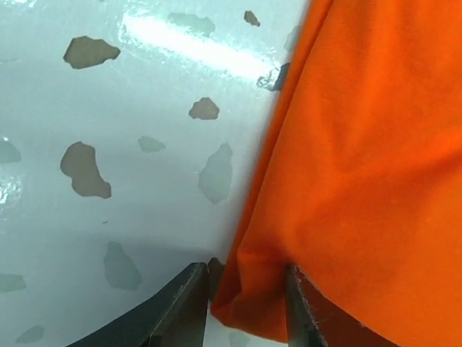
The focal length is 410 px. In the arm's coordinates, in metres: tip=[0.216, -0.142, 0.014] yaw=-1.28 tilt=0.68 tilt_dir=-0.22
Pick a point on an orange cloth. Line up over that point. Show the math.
Orange cloth: pixel (422, 181)
Going straight down, the gripper lands at: (244, 272)
Offset right in the picture ≈ 0.073 m
Offset up in the picture ≈ 0.029 m
Picture right, in the arm's axes = (cos(yaw), sin(yaw)) = (cos(-1.28), sin(-1.28)) = (0.287, -0.958)
Picture up, in the arm's axes = (-sin(yaw), cos(yaw)) = (0.958, 0.287)
Move = offset right · picture right + offset up · picture up = 0.073 · (0.287, -0.958) + 0.029 · (0.958, 0.287) = (0.049, -0.062) m
Goal = tip + move = (0.216, -0.142) + (0.049, -0.062) = (0.265, -0.204) m
Length of the move = √(0.049² + (-0.062)²) = 0.079 m
Lined up already (within 0.02 m)? 0.079 ≥ 0.02, so no
